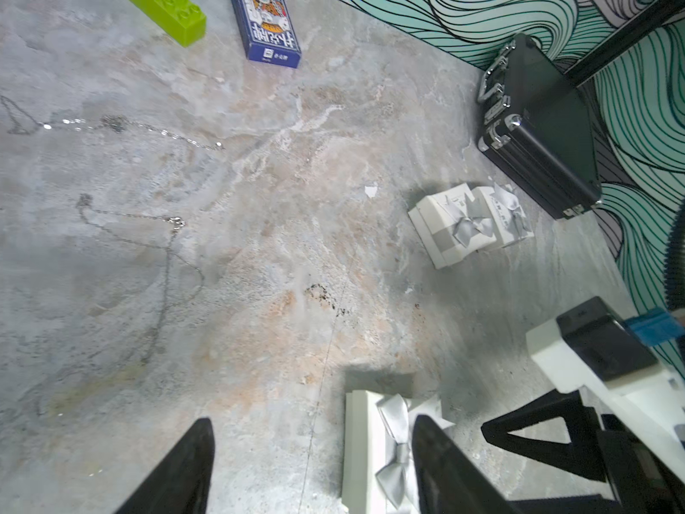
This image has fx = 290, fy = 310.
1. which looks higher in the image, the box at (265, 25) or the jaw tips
the box at (265, 25)
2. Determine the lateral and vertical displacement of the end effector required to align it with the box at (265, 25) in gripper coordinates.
5.1 cm to the left, 16.1 cm up
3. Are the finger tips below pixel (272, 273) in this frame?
yes
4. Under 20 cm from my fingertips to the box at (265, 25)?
no
